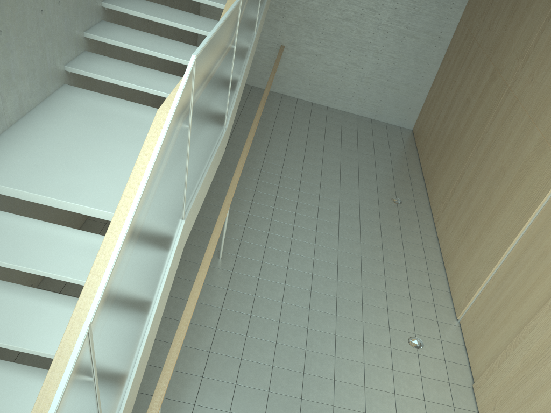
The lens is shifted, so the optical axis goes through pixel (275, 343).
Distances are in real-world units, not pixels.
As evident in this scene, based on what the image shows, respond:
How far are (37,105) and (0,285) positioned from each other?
1942mm

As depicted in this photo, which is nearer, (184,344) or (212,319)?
(184,344)

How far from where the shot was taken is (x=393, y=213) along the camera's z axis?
23.5 feet

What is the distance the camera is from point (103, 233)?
538 cm

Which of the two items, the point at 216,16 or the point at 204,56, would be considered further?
the point at 216,16

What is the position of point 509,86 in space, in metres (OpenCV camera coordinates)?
(2.95, -3.24, 5.76)

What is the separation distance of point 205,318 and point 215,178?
2.90m

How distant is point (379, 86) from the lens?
9.21 metres

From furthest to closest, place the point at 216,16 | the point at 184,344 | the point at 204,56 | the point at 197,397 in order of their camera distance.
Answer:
the point at 216,16
the point at 184,344
the point at 197,397
the point at 204,56

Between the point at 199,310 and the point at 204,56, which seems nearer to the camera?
the point at 204,56

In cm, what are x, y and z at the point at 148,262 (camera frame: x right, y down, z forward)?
(-67, -43, 241)

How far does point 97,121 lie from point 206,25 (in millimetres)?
1899

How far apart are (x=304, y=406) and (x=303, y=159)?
16.5 feet

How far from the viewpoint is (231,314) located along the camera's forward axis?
4.95 meters

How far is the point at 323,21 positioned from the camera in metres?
8.53

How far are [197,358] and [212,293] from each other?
0.96m

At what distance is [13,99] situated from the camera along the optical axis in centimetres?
352

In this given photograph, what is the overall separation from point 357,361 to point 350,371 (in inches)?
7.2

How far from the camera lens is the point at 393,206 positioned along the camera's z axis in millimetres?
7326

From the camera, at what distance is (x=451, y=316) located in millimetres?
5756

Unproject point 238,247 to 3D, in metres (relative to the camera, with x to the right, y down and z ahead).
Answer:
(-0.47, -1.21, 5.76)

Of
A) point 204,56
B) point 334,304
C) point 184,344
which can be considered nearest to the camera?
point 204,56

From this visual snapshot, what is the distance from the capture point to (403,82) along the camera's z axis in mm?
9106
